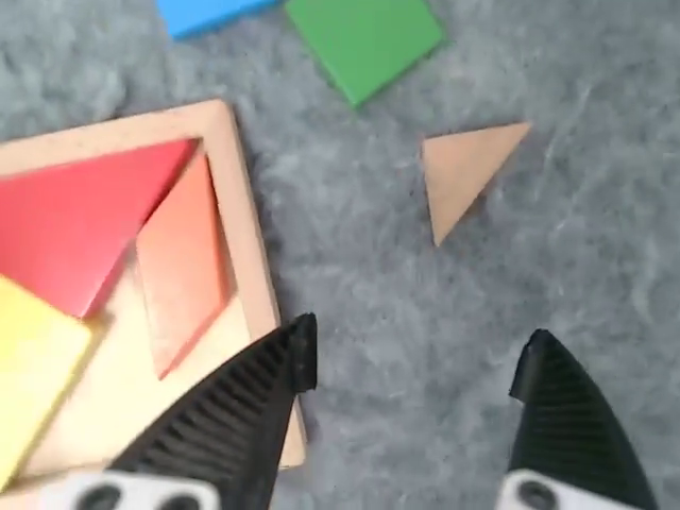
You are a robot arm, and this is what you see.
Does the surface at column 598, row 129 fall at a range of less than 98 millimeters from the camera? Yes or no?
no
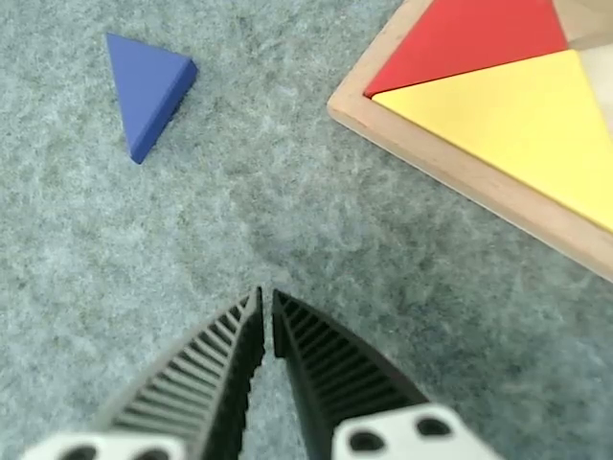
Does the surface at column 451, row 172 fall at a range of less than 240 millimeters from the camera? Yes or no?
yes
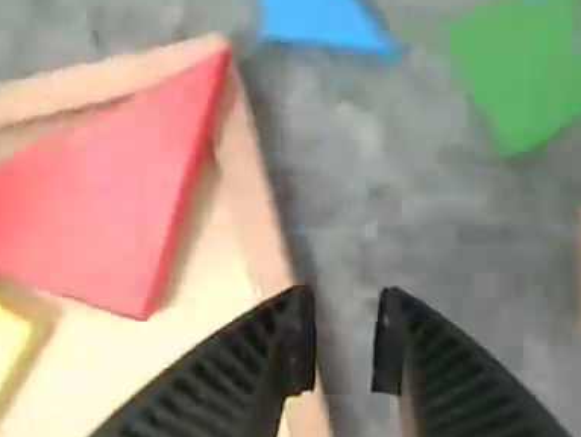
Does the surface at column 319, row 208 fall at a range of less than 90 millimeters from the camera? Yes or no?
no
